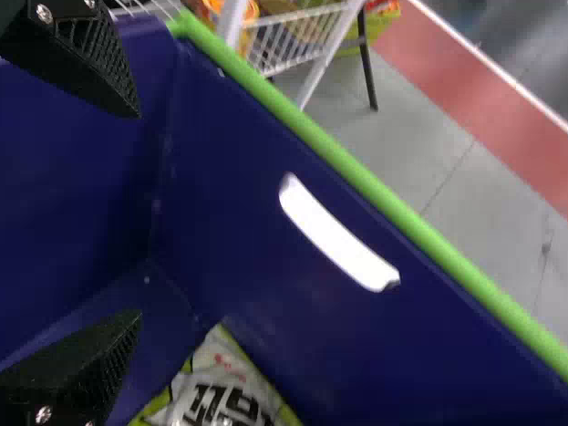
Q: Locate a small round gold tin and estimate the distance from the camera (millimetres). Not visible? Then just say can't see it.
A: can't see it
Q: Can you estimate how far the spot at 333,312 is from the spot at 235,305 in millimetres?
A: Approximately 130mm
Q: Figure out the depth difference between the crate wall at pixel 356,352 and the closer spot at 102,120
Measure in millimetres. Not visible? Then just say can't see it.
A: Approximately 51mm
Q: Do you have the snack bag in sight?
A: Yes
